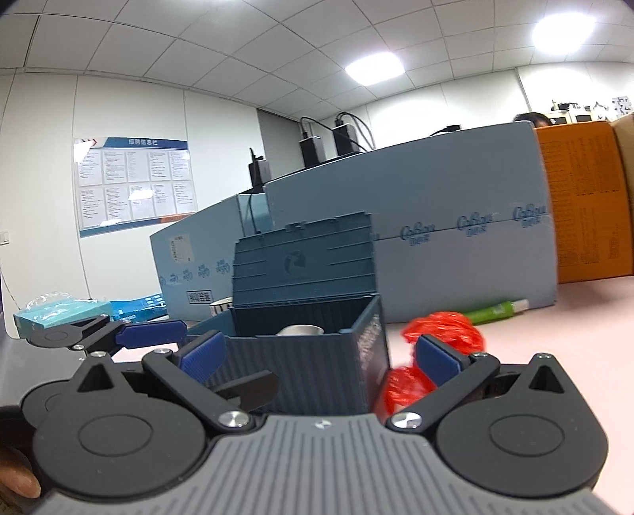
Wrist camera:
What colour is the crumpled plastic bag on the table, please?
The crumpled plastic bag is red.
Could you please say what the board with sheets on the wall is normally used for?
It is normally used for displaying notices or information for people to read.
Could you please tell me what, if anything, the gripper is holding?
Nothing, as far as can be seen.
Quick one: the pink desk @ (555, 337) or the notice board @ (132, 184), which is farther out from the camera?
The more distant is the notice board.
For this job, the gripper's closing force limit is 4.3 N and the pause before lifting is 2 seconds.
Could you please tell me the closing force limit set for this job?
4.3 N
